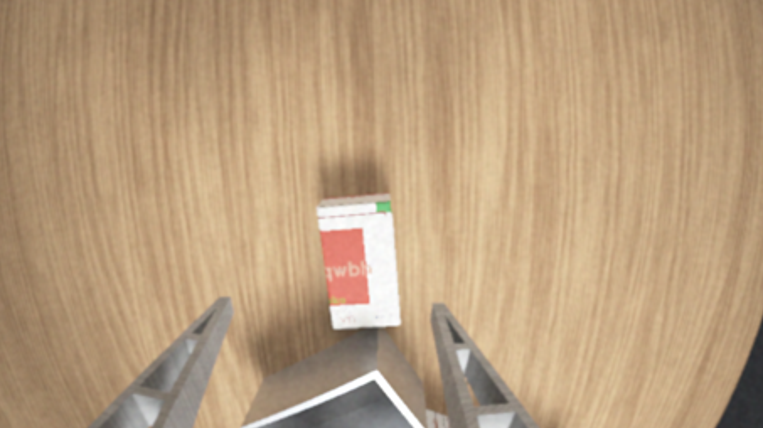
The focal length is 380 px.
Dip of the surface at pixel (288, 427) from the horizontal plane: 90°
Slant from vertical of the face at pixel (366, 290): 90°
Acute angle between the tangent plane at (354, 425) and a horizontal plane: 90°
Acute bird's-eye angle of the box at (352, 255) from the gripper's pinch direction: 83°
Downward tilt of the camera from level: 77°
